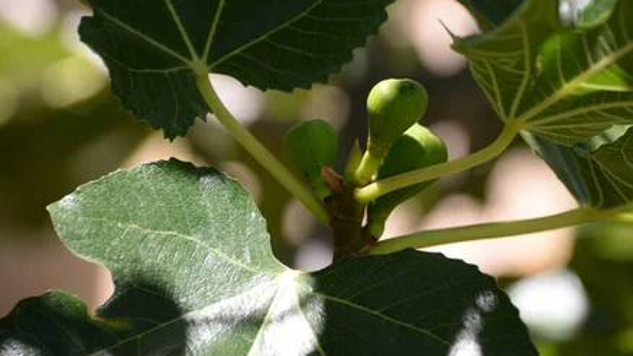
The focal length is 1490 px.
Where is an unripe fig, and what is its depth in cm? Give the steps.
Location: (401, 164)
Opposite edges: (367, 232), (429, 130)
Span in pixels = sqrt((429 - 367)**2 + (232 - 130)**2) = 119 px
Actual span ~ 4.0 cm
Distance from the camera = focal length * actual span / span in pixels = 1490 * 4.0 / 119 = 50.1 cm
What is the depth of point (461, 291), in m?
0.462
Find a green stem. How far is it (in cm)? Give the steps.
Location: (489, 230)
Opposite edges: (370, 251), (607, 213)
Span in pixels = sqrt((607 - 370)**2 + (251 - 213)**2) = 240 px
Actual span ~ 8.2 cm
Distance from the camera = focal length * actual span / span in pixels = 1490 * 8.2 / 240 = 50.9 cm
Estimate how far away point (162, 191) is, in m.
0.472
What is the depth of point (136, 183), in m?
0.470
